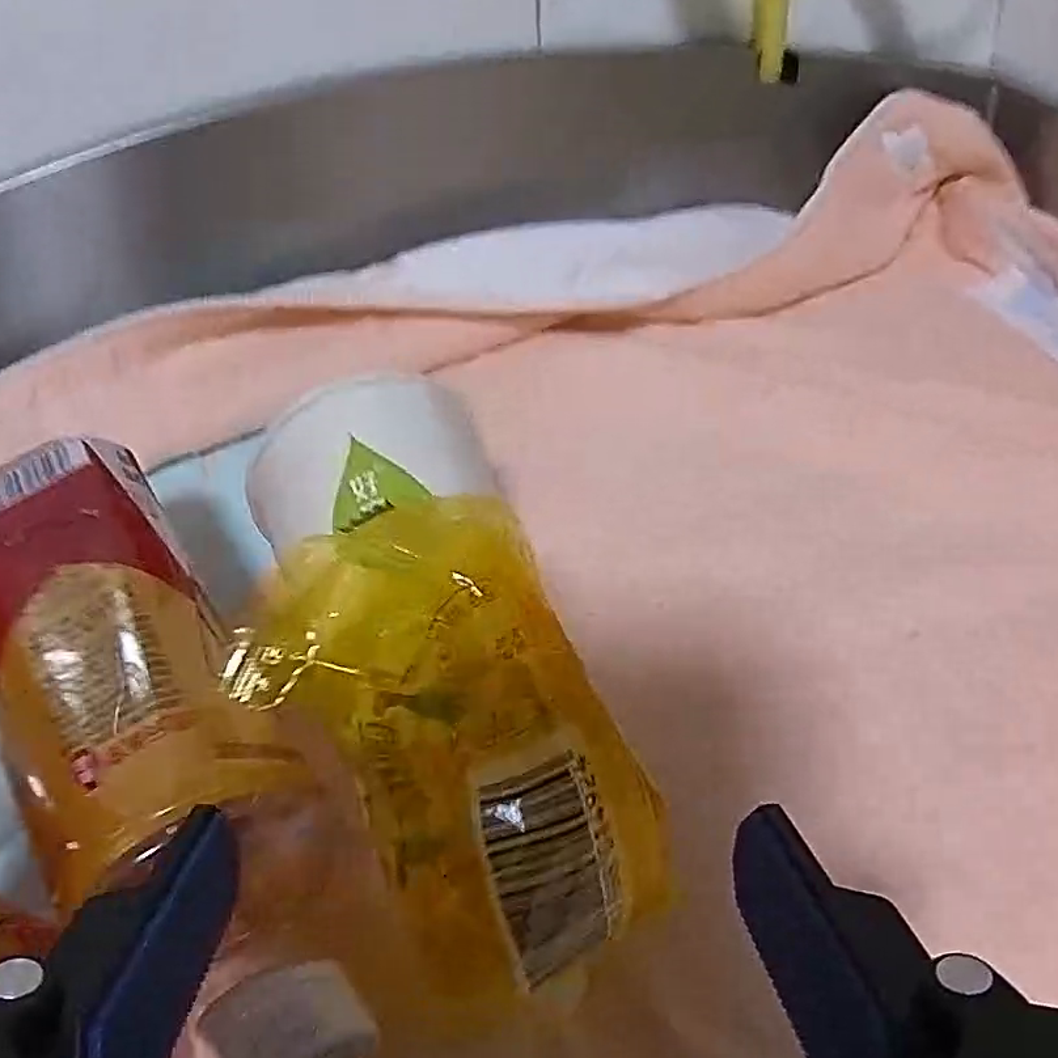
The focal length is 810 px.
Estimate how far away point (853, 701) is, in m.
0.206
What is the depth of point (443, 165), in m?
0.319
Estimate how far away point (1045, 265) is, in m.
0.336
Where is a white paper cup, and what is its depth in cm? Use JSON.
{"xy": [331, 465], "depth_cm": 18.5}
